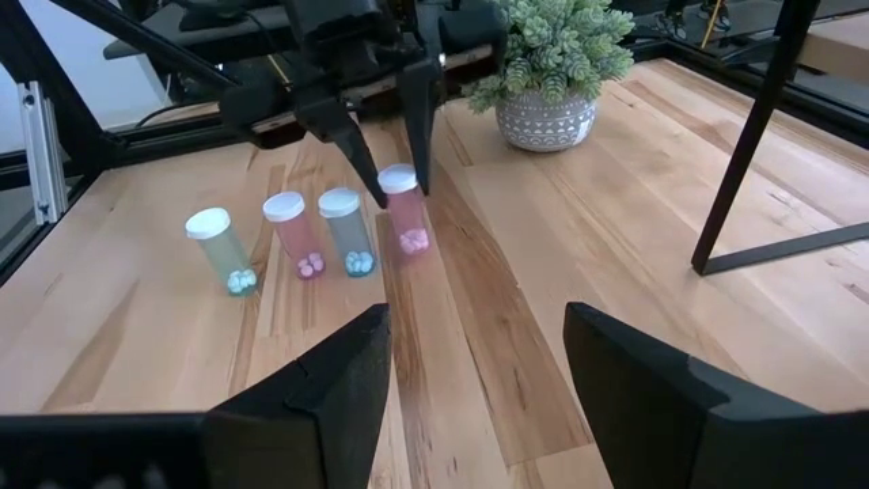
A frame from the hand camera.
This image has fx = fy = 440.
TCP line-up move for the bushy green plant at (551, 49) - 7.2 centimetres to the right, then 7.8 centimetres up
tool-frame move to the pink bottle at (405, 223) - 3.8 centimetres to the left, then 3.9 centimetres down, then 20.1 centimetres forward
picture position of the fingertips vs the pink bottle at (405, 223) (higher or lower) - lower
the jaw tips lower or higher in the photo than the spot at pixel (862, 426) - higher
